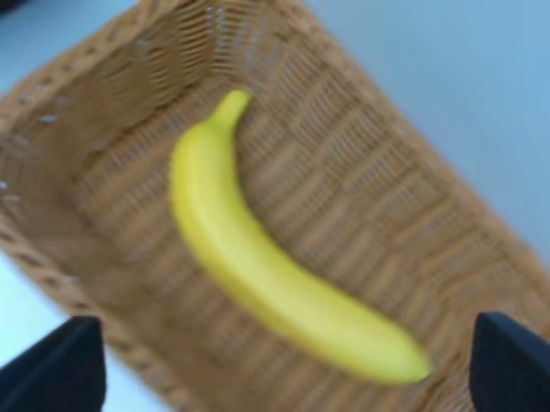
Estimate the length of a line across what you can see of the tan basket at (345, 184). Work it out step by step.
Physical size ~ 18.2 cm
Edges: (123, 358), (395, 109)
Apparent size = sqrt((395 - 123)**2 + (358 - 109)**2) = 369 px
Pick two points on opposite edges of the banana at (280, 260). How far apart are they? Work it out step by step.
Physical size ~ 16.3 cm
Edges: (191, 128), (360, 377)
Apparent size = sqrt((360 - 191)**2 + (377 - 128)**2) = 301 px
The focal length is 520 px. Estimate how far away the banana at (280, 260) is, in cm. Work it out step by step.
Depth = focal length * physical size / apparent size = 520 * 16.3 / 301 = 28.2 cm
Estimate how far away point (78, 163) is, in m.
0.278
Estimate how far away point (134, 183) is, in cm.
29.1
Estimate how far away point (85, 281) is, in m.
0.226
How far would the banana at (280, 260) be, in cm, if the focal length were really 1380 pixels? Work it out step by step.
Depth = focal length * physical size / apparent size = 1380 * 16.3 / 301 = 74.7 cm
